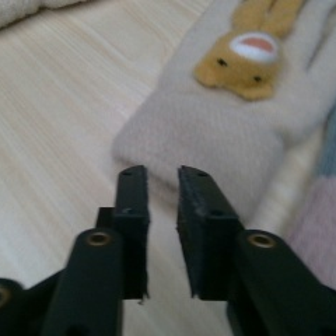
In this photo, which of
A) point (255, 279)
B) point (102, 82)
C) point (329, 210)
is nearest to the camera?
point (255, 279)

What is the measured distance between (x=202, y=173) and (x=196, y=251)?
0.029 meters

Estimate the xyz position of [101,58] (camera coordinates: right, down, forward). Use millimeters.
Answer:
(-43, -70, 190)

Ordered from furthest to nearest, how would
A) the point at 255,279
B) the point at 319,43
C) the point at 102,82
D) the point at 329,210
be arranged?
1. the point at 319,43
2. the point at 102,82
3. the point at 329,210
4. the point at 255,279

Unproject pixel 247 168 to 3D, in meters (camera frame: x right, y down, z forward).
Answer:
(0.037, 0.000, 0.151)

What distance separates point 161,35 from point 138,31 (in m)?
0.016

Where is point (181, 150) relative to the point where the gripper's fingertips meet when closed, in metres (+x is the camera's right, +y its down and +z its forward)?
(0.011, -0.015, 0.033)

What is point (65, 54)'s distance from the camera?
0.626 feet

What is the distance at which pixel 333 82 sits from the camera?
7.37 inches

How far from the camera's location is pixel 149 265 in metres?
0.137

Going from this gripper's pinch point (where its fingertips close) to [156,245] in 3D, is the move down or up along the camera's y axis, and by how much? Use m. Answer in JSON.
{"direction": "down", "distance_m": 0.029}

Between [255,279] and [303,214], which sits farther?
[303,214]

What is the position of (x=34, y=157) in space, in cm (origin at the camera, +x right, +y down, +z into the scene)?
(-7.2, -0.6, 15.7)

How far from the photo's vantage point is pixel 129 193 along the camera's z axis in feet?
0.275

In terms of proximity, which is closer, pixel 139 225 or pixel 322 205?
pixel 139 225

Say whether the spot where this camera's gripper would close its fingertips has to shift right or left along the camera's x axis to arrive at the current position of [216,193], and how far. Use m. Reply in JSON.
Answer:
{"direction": "right", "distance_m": 0.018}

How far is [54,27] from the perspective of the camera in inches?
7.92

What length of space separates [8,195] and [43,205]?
20 mm

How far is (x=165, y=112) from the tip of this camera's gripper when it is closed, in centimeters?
6.0

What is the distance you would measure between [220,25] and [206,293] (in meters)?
0.173

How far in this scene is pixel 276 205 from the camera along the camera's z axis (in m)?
0.154

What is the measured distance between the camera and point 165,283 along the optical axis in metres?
0.134

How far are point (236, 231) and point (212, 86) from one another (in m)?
0.112

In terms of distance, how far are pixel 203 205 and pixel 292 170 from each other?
99 millimetres

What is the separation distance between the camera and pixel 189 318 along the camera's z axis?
0.129m

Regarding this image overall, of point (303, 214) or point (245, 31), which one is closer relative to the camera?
point (303, 214)

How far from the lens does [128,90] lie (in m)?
0.180
